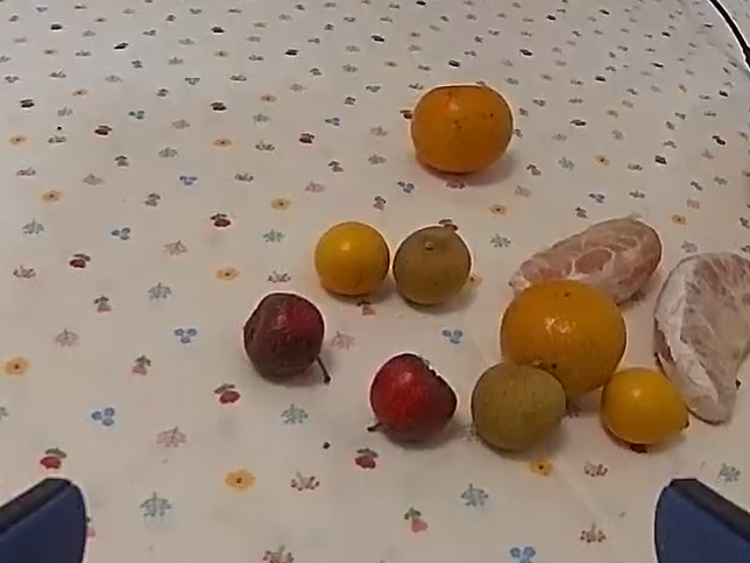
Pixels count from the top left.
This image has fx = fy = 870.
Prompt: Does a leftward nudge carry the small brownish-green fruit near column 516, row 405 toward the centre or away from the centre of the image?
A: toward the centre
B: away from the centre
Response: A

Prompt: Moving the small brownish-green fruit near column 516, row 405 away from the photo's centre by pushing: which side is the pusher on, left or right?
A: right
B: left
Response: B

